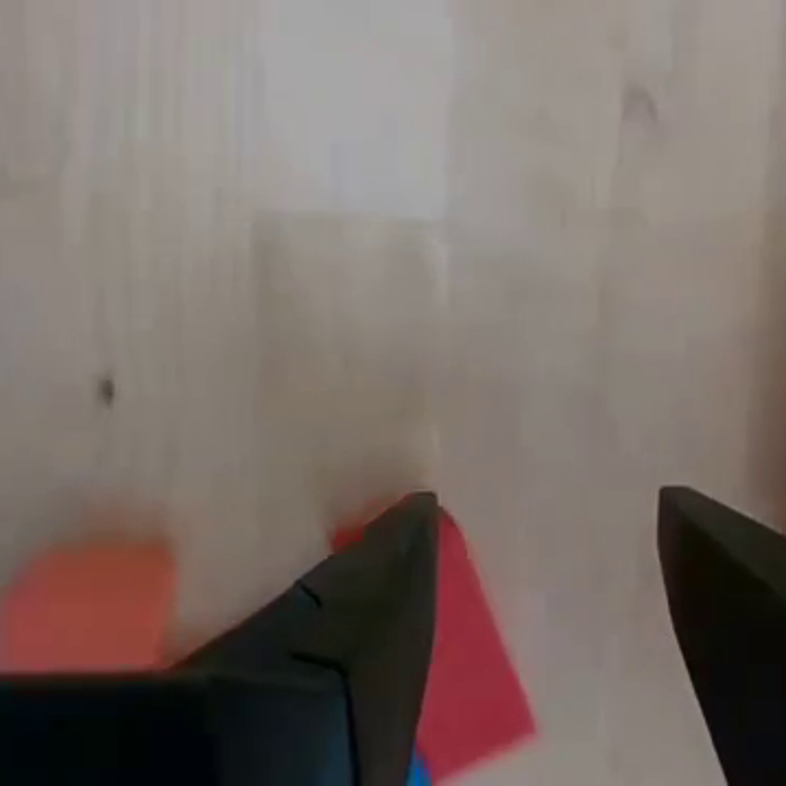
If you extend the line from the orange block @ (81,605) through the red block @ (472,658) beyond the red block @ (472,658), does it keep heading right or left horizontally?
right

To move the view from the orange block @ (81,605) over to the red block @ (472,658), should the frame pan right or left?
right

